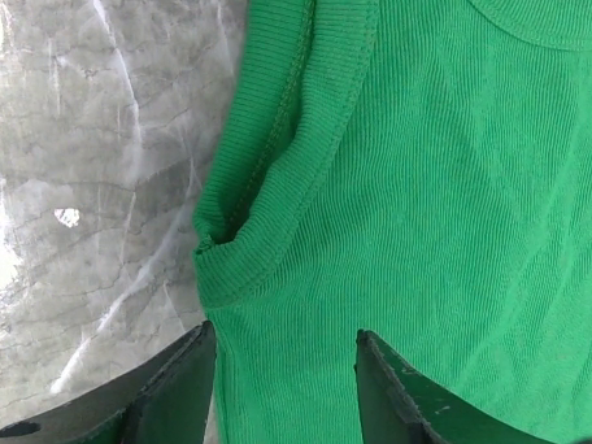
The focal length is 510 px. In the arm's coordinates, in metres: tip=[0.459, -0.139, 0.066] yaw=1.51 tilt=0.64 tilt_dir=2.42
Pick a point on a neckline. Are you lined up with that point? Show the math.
Neckline: at (553, 12)
Going straight down, the gripper lands at: (246, 292)
Gap right in the image: about 0.131 m
Gap up in the image: about 0.095 m
Image right, in the arm's axes = (cos(yaw), sin(yaw)) = (cos(1.51), sin(1.51)) = (0.061, 0.998)
Image up, in the arm's axes = (-sin(yaw), cos(yaw)) = (-0.998, 0.061)
Move = gap right * image right + gap up * image up = 0.131 * (0.061, 0.998) + 0.095 * (-0.998, 0.061) = (-0.087, 0.137) m
Goal = tip + move = (0.459, -0.139) + (-0.087, 0.137) = (0.372, -0.002) m
Distance to move = sqrt((-0.087)^2 + 0.137^2) = 0.162 m
Lined up (within 0.02 m)? 0.162 >= 0.02, so no
